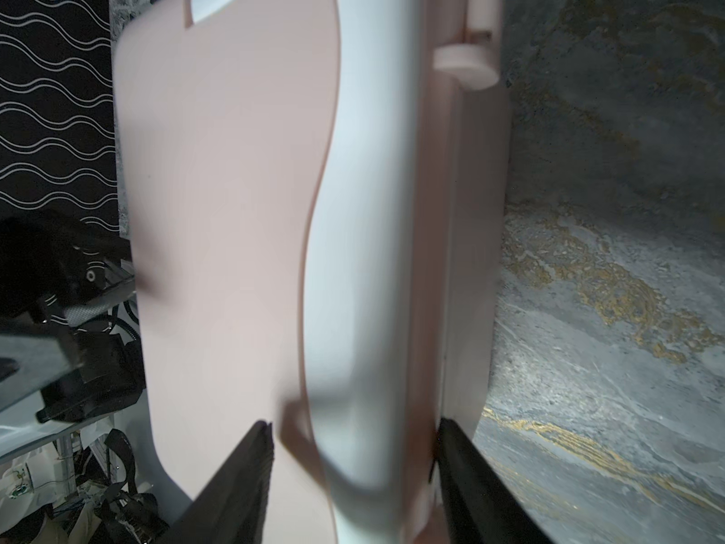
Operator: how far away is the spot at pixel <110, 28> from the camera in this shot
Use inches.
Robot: 19 inches
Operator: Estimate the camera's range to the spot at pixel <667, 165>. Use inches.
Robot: 6 inches
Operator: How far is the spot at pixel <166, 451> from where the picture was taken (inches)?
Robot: 6 inches
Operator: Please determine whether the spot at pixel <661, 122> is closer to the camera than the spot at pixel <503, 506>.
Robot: No
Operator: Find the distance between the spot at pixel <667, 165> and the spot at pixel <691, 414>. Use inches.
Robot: 5 inches
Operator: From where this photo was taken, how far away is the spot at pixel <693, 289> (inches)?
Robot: 6 inches
